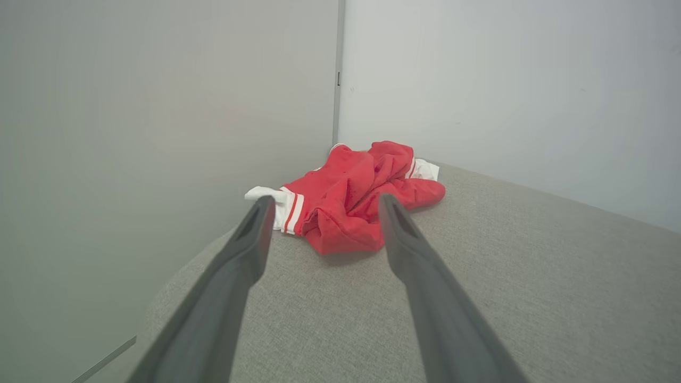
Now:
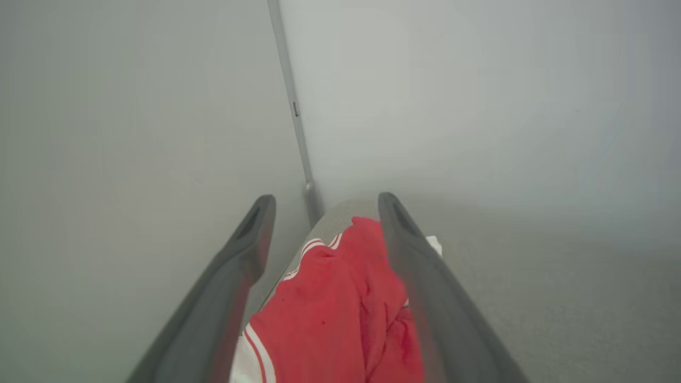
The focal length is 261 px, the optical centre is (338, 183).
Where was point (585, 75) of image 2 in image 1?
[564, 59]
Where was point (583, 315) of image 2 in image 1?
[546, 210]
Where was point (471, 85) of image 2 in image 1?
[477, 63]
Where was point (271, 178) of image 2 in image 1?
[304, 123]
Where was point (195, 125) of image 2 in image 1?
[266, 50]
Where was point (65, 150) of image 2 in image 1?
[189, 24]
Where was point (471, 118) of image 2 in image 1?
[475, 92]
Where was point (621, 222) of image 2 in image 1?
[593, 192]
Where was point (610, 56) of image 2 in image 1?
[582, 44]
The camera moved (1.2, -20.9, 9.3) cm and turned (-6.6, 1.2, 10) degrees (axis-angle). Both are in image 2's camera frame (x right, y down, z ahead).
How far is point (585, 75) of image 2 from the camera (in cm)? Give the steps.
Same point in image 1: (564, 59)
Lens distortion: too large to triangulate
Depth by eye ≈ 36.8 cm
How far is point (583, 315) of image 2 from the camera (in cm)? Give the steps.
Same point in image 1: (546, 210)
Lens distortion: too large to triangulate
Depth by eye ≈ 28.4 cm
